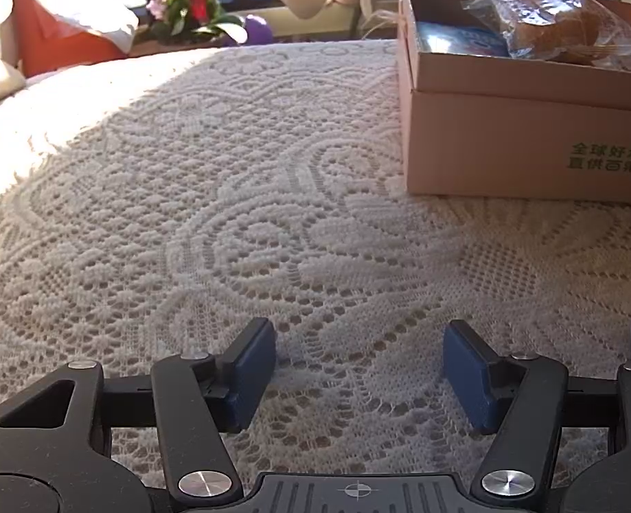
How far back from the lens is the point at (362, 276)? About 7.6 in.
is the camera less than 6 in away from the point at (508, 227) No.
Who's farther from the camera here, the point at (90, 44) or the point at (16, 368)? The point at (90, 44).
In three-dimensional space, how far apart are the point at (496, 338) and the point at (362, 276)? About 2.2 in.
